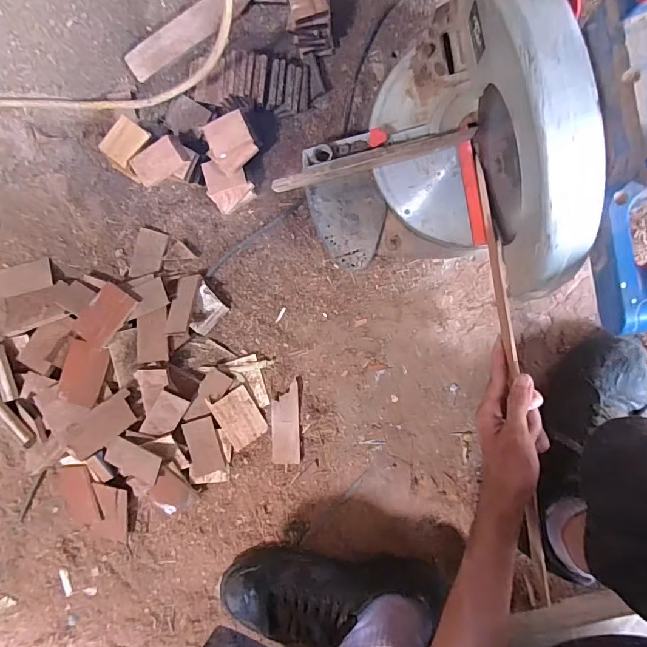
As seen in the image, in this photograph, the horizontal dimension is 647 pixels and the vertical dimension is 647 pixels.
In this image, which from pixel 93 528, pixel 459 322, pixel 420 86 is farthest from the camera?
pixel 93 528

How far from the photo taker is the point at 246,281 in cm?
53.8

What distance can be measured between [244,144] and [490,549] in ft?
1.56

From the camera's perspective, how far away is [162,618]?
0.58m

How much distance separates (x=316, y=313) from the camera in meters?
0.54

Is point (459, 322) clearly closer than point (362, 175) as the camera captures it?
No

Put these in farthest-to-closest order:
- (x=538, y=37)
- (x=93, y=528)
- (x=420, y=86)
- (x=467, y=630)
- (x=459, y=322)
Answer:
(x=93, y=528)
(x=459, y=322)
(x=420, y=86)
(x=467, y=630)
(x=538, y=37)

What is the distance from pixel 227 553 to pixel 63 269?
42.8cm

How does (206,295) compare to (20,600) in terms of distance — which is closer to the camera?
(206,295)

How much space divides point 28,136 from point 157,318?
0.27 meters

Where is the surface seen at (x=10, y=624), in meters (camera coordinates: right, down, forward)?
(-0.438, 0.422, 0.601)

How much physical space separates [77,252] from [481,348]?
523 millimetres

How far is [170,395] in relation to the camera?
52.2 centimetres

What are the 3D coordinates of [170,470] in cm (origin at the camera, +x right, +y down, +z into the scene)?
(-18.9, 18.1, 52.8)

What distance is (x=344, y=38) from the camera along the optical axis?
49.2 centimetres

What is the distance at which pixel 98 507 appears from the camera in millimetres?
565

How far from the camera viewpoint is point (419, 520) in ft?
1.78

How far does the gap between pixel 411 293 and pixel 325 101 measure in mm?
247

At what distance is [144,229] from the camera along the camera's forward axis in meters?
0.53

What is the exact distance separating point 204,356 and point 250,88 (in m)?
0.32

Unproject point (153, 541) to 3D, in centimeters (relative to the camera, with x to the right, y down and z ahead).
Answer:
(-23.2, 29.7, 58.5)

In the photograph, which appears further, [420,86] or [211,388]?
[211,388]

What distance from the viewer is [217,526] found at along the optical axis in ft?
1.85
